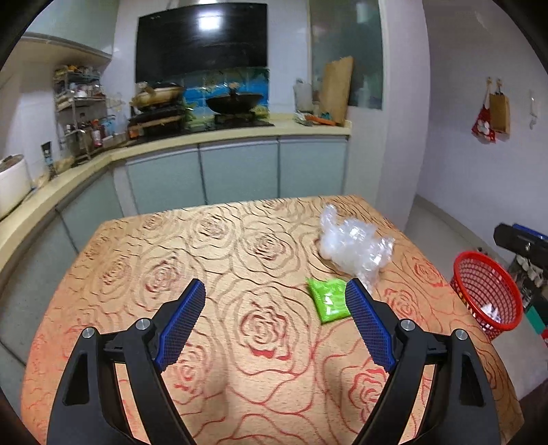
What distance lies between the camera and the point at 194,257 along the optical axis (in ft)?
1.00

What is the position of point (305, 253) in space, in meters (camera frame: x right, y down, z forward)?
(0.048, 0.038, 0.314)

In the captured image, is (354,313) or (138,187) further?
(138,187)

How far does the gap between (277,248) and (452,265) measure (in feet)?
5.19

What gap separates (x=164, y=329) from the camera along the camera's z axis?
0.228 feet

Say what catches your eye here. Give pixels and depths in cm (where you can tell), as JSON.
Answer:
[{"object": "green packet", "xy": [329, 300], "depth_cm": 22.0}, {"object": "crumpled clear plastic bag", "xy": [355, 245]}, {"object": "rose-patterned table", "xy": [240, 308], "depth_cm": 23.0}]

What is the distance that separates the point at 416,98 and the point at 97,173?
1.41 m

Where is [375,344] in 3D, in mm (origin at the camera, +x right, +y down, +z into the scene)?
(43, 49, 72)

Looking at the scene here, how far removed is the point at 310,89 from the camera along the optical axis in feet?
4.00

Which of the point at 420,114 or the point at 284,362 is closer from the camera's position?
the point at 284,362

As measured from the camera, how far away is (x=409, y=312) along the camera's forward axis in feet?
0.68

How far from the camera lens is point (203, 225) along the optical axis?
381 mm

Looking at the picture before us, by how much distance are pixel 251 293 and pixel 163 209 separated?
85.5cm

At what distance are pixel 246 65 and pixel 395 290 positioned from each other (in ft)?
4.55

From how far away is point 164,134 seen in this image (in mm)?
887

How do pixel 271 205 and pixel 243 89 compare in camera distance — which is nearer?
pixel 271 205

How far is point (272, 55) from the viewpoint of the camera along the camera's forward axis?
1.08m

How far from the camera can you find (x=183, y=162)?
83.8cm
